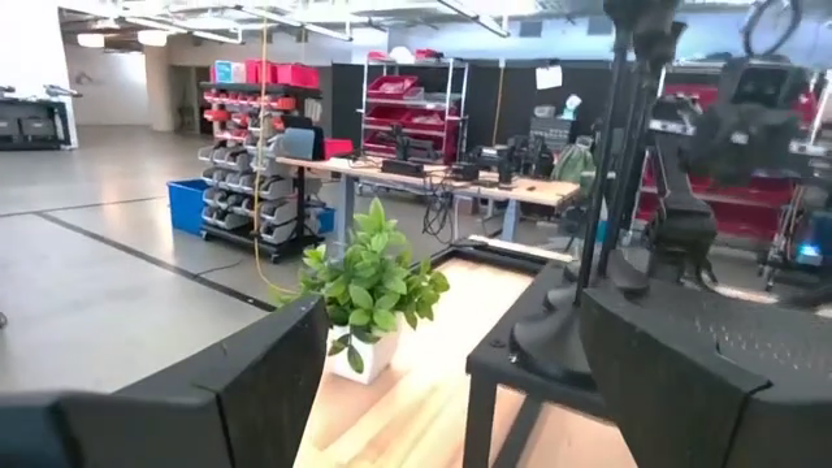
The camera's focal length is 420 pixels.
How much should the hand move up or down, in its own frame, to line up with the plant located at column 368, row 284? 107 mm down
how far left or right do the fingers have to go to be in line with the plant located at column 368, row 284 55 mm to the left
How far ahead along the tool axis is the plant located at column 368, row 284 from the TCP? 233 mm
